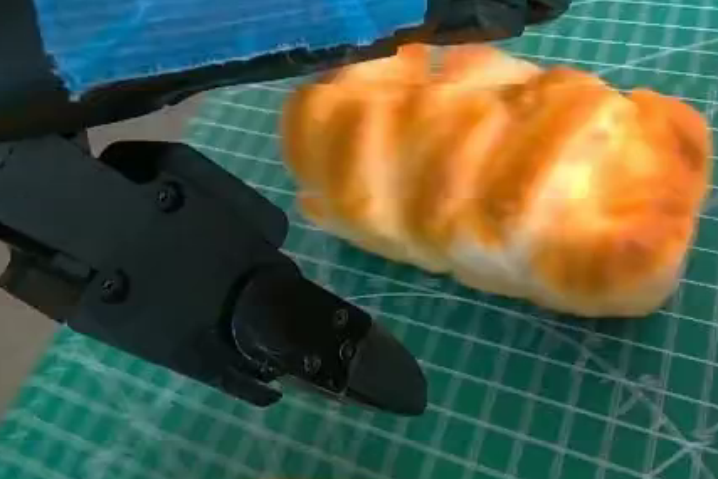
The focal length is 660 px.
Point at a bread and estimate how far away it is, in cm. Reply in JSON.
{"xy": [549, 187], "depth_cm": 14.2}
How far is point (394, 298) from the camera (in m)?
0.19
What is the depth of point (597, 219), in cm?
14.3
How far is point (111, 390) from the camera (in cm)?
19.0
